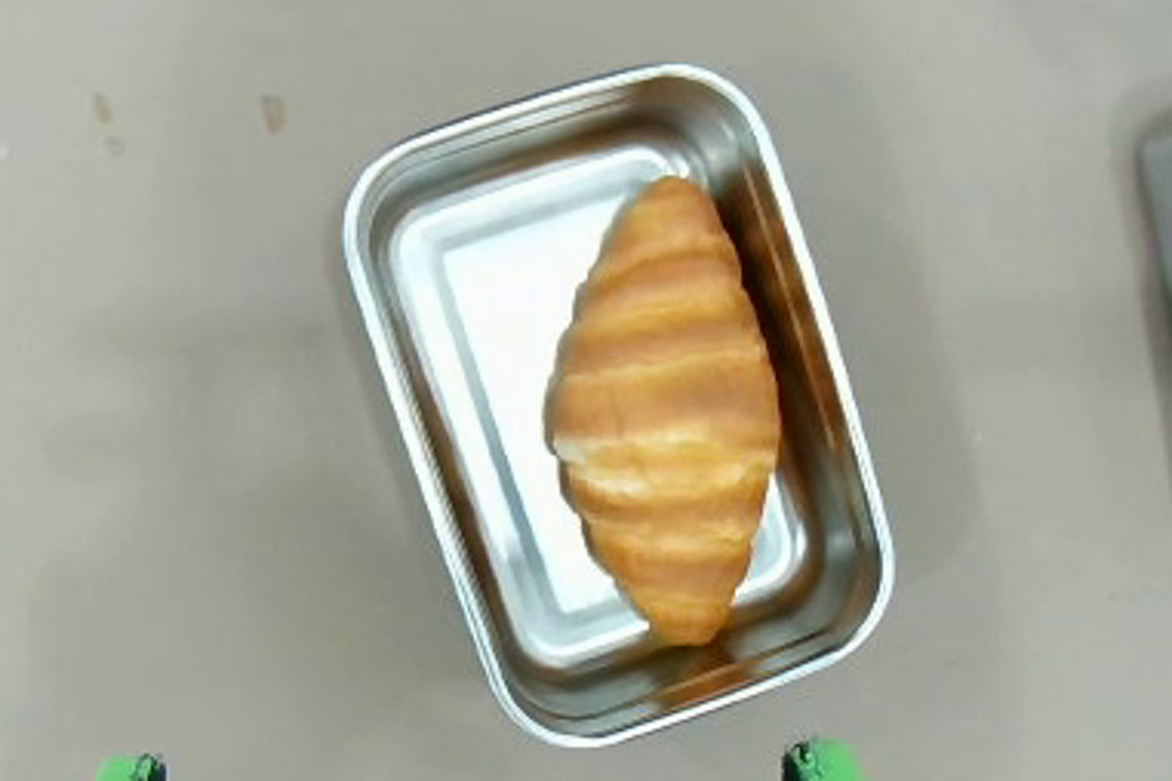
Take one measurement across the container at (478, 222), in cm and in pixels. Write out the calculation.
Actual size ~ 19.2 cm
Opposite edges: (524, 103), (725, 706)
Size in pixels = sqrt((725 - 524)**2 + (706 - 103)**2) = 636 px
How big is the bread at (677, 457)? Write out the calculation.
Actual size ~ 12.3 cm
Opposite edges: (608, 237), (726, 613)
Size in pixels = sqrt((726 - 608)**2 + (613 - 237)**2) = 394 px
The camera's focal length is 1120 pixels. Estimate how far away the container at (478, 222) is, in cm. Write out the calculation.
Depth = focal length * actual size / size in pixels = 1120 * 19.2 / 636 = 33.8 cm
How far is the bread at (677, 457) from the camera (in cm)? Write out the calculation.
Depth = focal length * actual size / size in pixels = 1120 * 12.3 / 394 = 35.0 cm
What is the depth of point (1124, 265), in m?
0.363
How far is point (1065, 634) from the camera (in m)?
0.378
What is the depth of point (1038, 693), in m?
0.380
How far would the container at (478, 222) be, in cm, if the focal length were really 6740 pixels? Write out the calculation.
Depth = focal length * actual size / size in pixels = 6740 * 19.2 / 636 = 203.5 cm
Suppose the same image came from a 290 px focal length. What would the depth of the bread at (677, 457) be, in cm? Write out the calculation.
Depth = focal length * actual size / size in pixels = 290 * 12.3 / 394 = 9.1 cm
